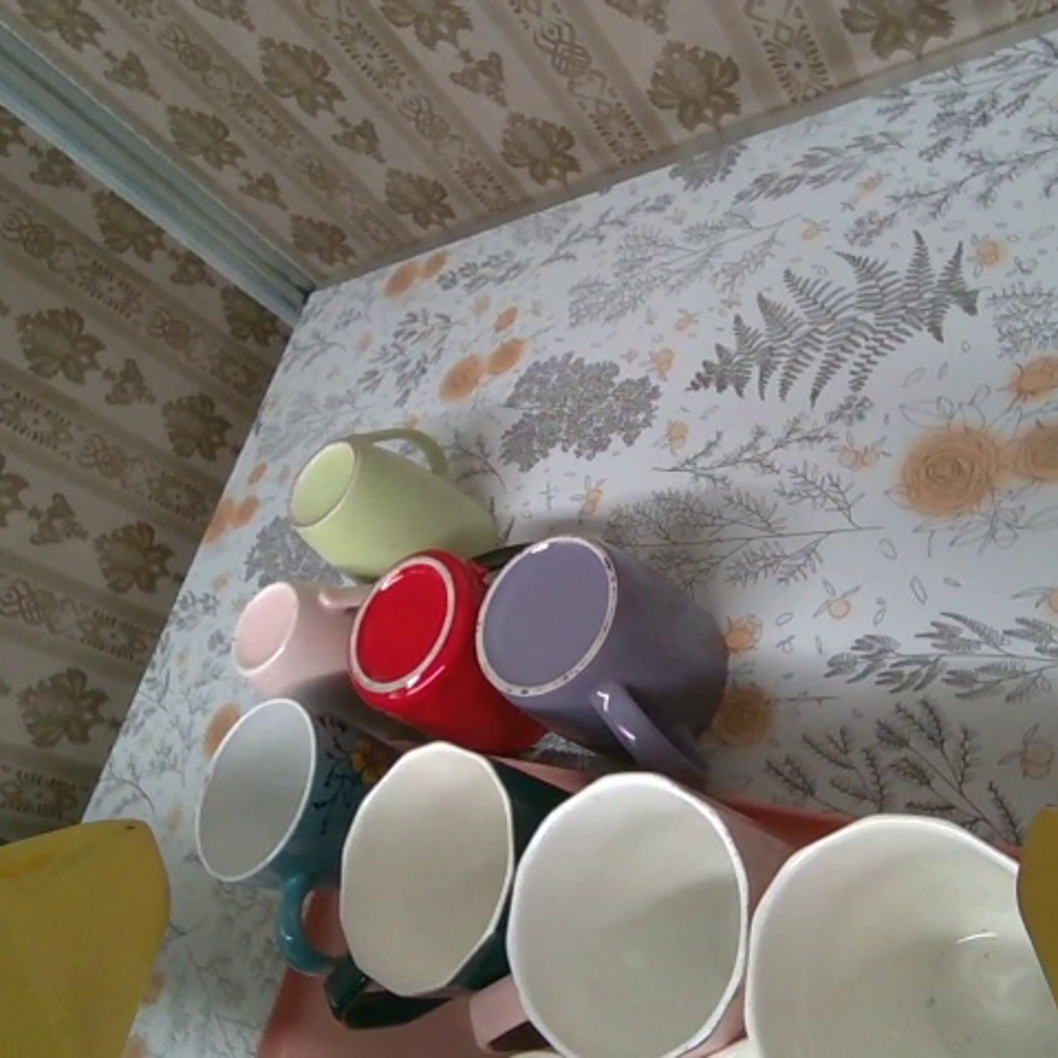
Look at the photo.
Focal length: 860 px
[INFO] closest to lens, the red mug near (415, 671) or the purple mug near (591, 644): The purple mug.
[INFO] the purple mug near (591, 644) width, estimated: 0.080m.
[INFO] camera-to-pale green mug near (366, 508) distance: 0.462m.
